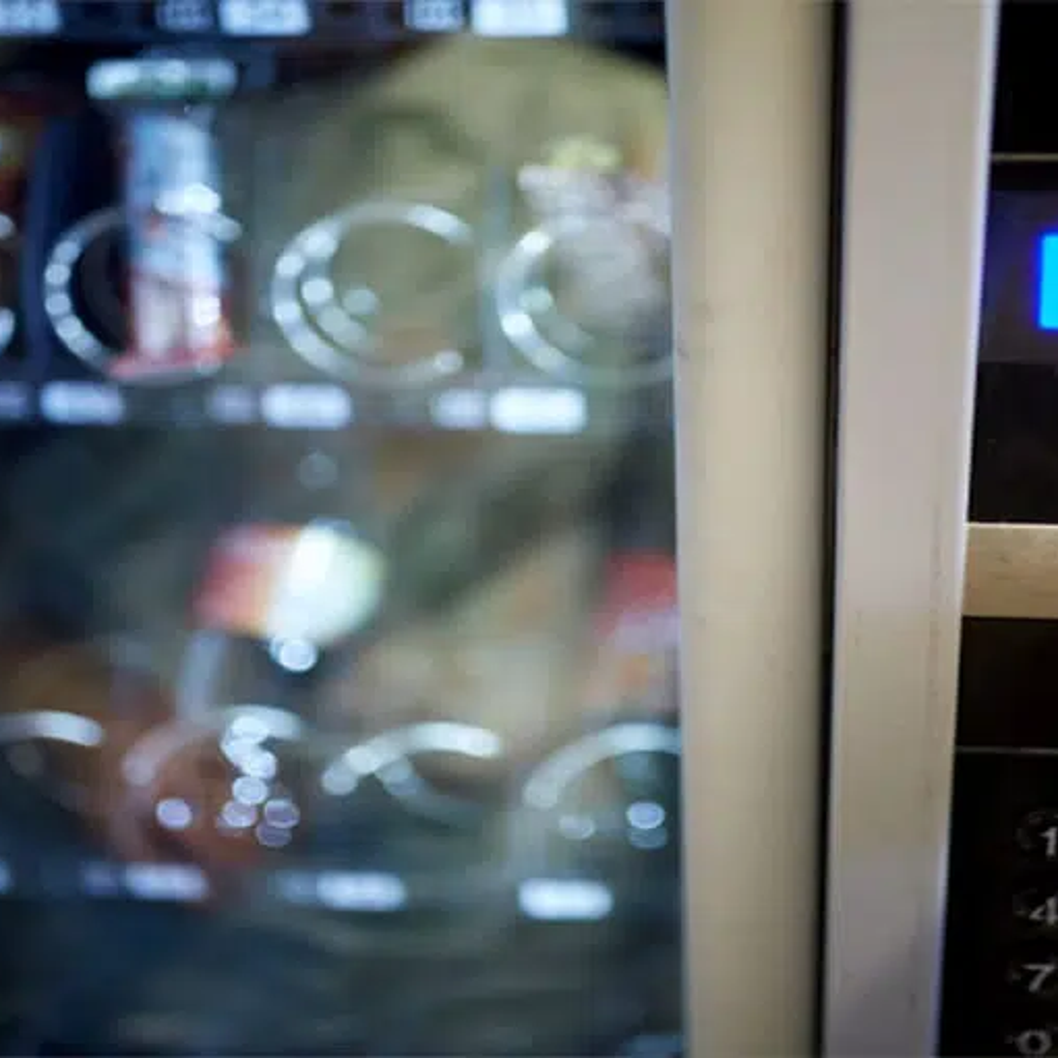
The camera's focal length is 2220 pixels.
Operator: Report the depth value at the snack package @ 172,212.
A. 36.2 inches B. 20.0 inches
Robot: A
Operator: Does pixel 599,711 sit beyond the 22 inches mark from the camera?
A. No B. Yes
Robot: B
Operator: What's the depth to pixel 651,789?
A. 71.4 inches B. 11.5 inches C. 21.2 inches D. 38.9 inches
Robot: D
Operator: Could you estimate how far pixel 545,483 is from the camera?
A. 74.5 inches B. 38.6 inches C. 10.4 inches D. 20.0 inches
Robot: B
